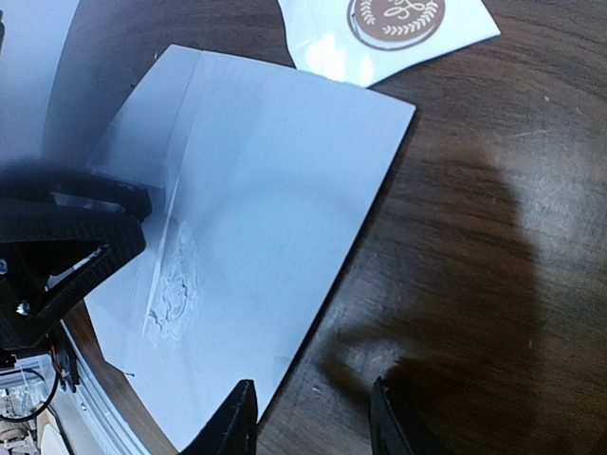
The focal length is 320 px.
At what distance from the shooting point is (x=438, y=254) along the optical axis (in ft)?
0.27

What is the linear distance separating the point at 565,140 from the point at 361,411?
10.4cm

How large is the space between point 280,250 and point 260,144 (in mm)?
39

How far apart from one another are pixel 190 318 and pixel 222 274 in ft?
0.12

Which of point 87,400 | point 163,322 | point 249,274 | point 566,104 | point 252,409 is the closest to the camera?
point 566,104

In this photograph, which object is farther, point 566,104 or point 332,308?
point 332,308

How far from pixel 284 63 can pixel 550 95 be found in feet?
0.30

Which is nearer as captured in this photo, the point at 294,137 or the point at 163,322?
the point at 294,137

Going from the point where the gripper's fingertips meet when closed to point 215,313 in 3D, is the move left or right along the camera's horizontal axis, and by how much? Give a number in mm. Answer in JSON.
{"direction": "left", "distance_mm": 41}

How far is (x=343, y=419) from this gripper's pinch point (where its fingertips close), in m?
0.02

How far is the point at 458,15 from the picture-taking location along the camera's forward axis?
2.93 inches

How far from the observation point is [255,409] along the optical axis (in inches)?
3.61

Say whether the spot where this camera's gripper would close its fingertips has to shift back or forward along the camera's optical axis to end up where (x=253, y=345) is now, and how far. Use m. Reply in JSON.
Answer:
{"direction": "forward", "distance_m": 0.028}

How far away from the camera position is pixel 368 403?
3.74 inches

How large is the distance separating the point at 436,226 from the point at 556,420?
7.1 centimetres

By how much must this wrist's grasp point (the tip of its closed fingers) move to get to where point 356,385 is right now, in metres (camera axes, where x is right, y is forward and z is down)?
(0.014, 0.005, -0.001)

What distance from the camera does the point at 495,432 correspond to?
7.2cm

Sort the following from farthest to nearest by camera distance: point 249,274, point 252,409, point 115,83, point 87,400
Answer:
point 87,400 → point 115,83 → point 249,274 → point 252,409

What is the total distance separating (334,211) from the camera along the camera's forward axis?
0.327ft

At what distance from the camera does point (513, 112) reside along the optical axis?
7.0 centimetres

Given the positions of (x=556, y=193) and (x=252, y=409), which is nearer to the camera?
(x=556, y=193)

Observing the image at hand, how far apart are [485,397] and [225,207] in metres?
0.11

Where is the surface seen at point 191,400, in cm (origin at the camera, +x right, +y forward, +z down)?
(-6.3, 14.8, 9.4)

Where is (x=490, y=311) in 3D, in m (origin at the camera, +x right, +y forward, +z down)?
(0.049, 0.075, 0.023)

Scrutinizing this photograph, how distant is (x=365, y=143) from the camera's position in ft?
0.31

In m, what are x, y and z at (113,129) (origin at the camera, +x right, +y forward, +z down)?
(-0.135, 0.188, -0.067)

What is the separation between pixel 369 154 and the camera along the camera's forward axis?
93 mm
